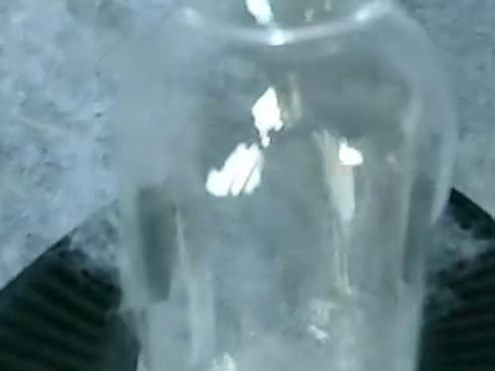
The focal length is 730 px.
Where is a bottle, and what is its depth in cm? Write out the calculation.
Location: (287, 121)
Edges: (119, 164), (451, 164)
Apparent size = 451 - 119 = 332 px
Physical size ≈ 5.6 cm
Distance from the camera = focal length * physical size / apparent size = 730 * 5.6 / 332 = 12.3 cm
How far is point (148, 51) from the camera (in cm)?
11.0
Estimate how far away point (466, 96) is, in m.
0.125
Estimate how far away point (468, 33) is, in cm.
12.0
